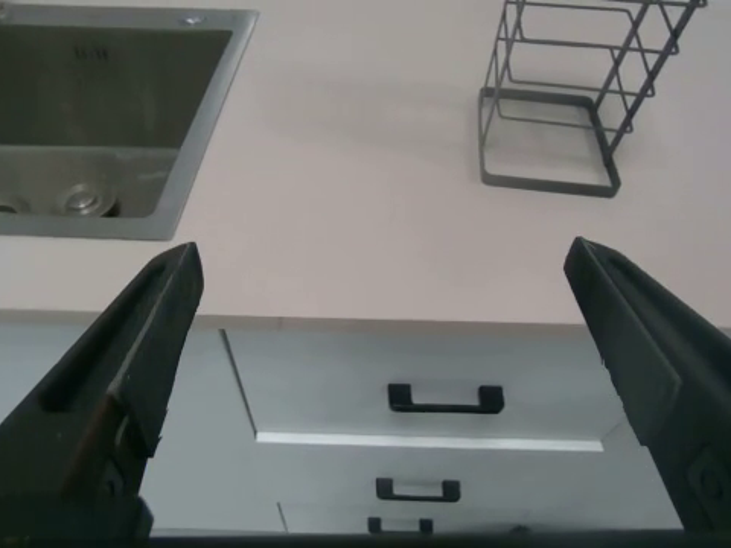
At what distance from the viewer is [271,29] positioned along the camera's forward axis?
0.638 meters

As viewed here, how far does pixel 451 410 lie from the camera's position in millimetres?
446

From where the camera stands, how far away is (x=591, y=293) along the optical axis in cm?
11.9

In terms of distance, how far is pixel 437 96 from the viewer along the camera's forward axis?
0.536 metres

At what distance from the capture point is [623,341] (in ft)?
0.341

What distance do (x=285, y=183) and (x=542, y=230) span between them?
21.7 centimetres

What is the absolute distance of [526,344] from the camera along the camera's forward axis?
38.0 cm

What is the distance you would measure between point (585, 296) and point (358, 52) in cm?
55.8

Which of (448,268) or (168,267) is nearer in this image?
(168,267)

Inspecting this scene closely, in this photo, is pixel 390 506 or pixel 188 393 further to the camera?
pixel 390 506

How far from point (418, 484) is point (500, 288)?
37.1cm

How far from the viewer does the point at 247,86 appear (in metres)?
0.537

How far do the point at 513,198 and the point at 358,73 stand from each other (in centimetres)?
25.2

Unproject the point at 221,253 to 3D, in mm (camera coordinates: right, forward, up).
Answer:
(-108, 368, 15)

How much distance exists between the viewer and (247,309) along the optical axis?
0.334 metres

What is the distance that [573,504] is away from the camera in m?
0.719

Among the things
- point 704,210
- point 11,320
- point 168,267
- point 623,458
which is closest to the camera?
point 168,267

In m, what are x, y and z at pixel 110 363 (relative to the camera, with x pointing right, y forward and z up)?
(-0.045, 0.086, -0.016)

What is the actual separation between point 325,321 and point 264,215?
116mm

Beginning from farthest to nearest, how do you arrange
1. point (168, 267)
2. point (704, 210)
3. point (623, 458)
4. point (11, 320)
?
1. point (623, 458)
2. point (704, 210)
3. point (11, 320)
4. point (168, 267)

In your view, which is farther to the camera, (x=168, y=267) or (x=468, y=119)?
(x=468, y=119)

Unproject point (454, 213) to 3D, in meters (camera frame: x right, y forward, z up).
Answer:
(0.073, 0.411, 0.049)

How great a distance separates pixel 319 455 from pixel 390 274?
28.4 cm
